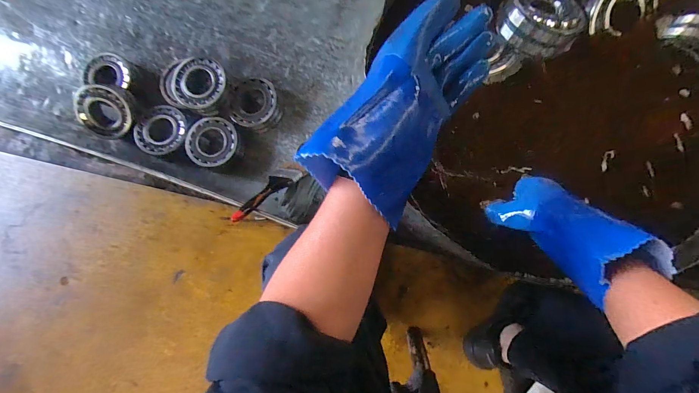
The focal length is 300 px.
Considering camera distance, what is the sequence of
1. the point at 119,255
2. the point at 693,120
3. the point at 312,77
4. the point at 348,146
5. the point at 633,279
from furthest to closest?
the point at 119,255 → the point at 312,77 → the point at 693,120 → the point at 633,279 → the point at 348,146

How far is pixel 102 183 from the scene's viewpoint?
30.99 inches

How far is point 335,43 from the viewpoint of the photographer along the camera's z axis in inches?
27.24

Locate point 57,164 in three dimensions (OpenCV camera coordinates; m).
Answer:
(-0.759, -0.083, 0.786)

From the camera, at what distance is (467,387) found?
718mm

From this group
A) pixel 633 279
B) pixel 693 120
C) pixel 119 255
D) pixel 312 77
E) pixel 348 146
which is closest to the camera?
pixel 348 146

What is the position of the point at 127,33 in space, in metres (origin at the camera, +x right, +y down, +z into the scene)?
(-0.532, -0.392, 0.726)

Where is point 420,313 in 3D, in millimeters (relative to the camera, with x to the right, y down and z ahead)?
(177, 294, 760)

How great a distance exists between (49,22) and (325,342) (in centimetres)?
102.4

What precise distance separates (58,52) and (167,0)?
0.29 metres

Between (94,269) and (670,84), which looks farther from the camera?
(94,269)

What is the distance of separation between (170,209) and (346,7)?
65.2 centimetres

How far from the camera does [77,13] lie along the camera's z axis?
742 millimetres

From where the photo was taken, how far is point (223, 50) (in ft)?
2.34

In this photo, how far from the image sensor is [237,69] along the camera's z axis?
70.5 cm

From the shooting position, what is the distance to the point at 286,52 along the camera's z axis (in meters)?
0.70

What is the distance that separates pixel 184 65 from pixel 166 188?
1.088 feet

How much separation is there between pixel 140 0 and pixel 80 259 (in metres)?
0.68

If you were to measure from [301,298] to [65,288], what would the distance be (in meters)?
0.90

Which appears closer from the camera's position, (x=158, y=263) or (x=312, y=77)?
(x=312, y=77)

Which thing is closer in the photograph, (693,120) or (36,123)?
(693,120)

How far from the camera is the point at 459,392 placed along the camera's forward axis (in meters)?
0.71

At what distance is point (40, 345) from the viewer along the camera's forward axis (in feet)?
2.53
